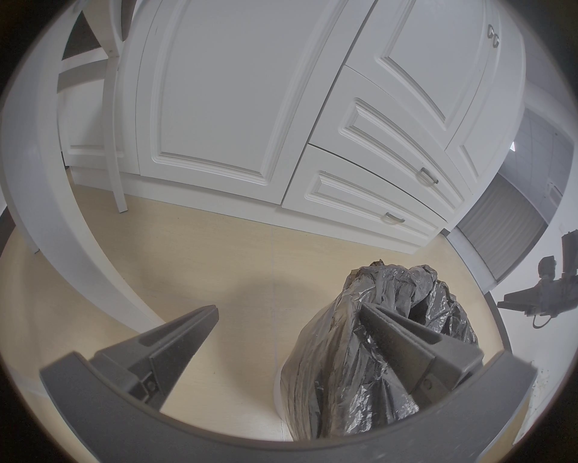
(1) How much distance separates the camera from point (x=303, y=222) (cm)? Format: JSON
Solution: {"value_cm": 49.1}
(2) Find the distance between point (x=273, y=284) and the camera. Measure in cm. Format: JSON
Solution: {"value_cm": 34.9}
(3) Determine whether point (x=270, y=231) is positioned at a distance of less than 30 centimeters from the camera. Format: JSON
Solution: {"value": false}
